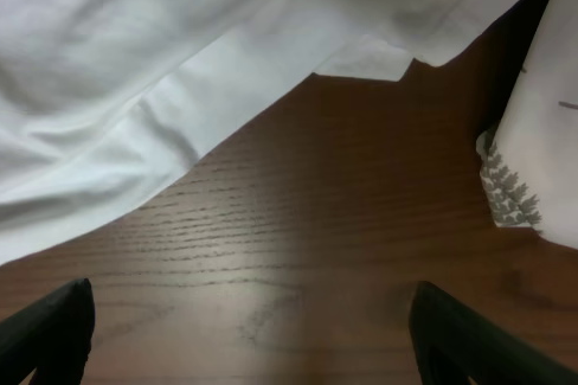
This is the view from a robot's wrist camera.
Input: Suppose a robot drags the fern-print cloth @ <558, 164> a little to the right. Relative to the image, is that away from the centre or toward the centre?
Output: Away from the centre.
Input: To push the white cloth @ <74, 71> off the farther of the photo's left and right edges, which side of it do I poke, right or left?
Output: Left.
